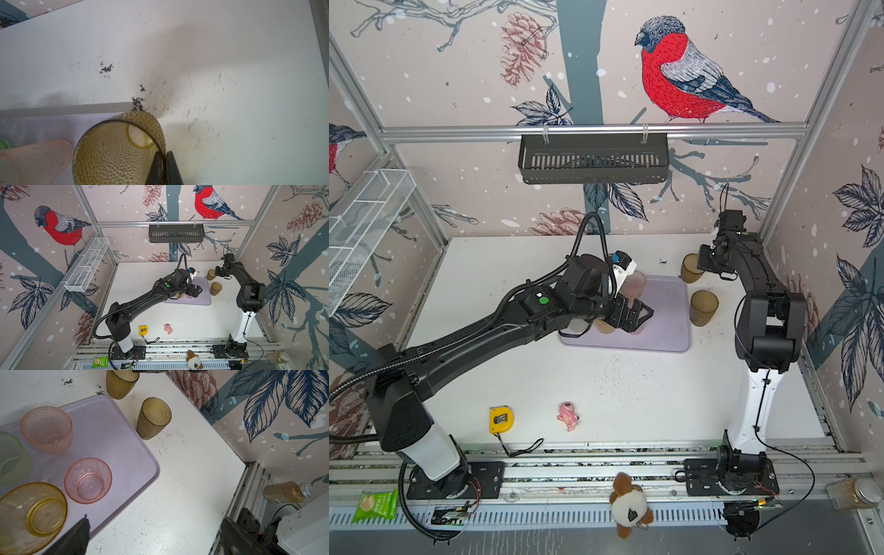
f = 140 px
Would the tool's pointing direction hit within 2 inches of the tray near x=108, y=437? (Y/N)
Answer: N.
